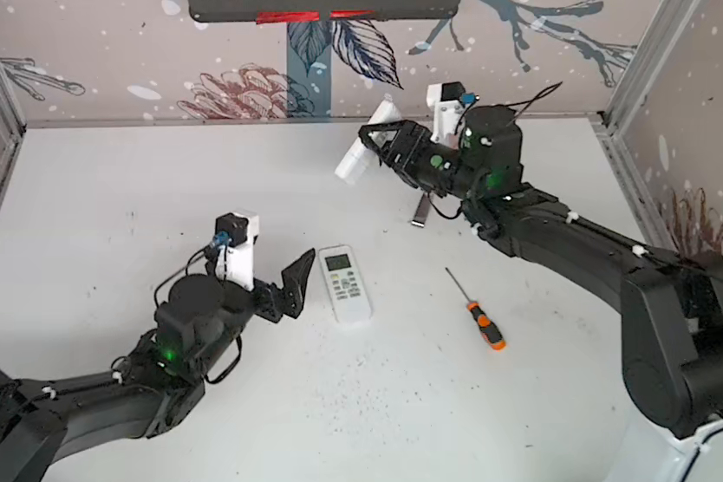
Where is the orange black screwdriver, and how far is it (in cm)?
(490, 334), 92.3 cm
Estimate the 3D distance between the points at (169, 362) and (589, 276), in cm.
44.2
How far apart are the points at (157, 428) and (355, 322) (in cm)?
40.0
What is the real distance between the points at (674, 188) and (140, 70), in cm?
98.3
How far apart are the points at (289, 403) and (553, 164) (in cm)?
66.9
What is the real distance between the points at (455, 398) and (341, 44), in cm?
63.3
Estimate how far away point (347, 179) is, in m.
0.886
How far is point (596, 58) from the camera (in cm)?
118.1
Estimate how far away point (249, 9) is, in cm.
94.0
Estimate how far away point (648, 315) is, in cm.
50.1
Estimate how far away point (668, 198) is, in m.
1.114
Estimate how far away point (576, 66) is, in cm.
119.5
